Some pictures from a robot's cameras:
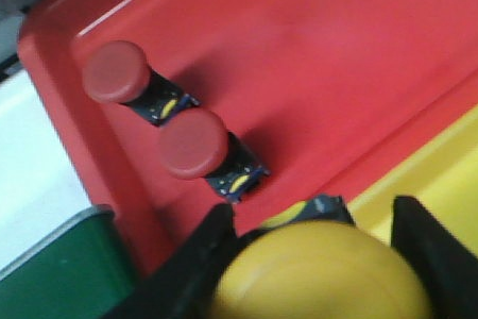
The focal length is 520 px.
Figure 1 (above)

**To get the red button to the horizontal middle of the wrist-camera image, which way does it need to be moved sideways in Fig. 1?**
Right

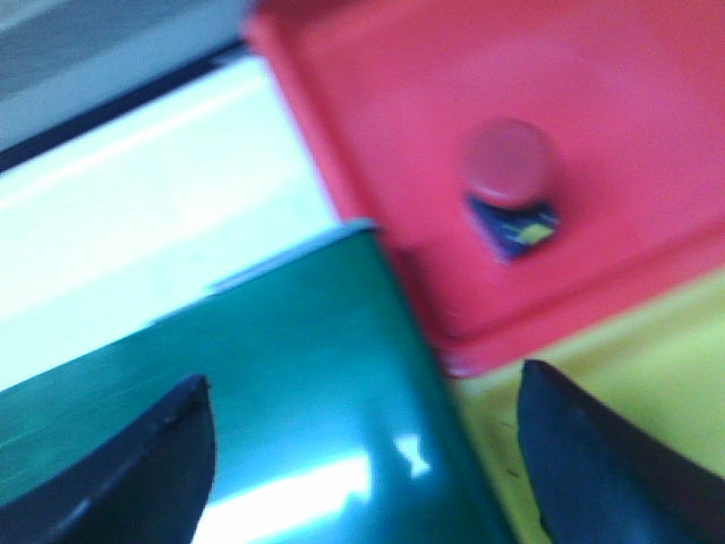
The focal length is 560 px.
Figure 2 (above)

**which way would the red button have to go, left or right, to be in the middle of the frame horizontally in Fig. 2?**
Left

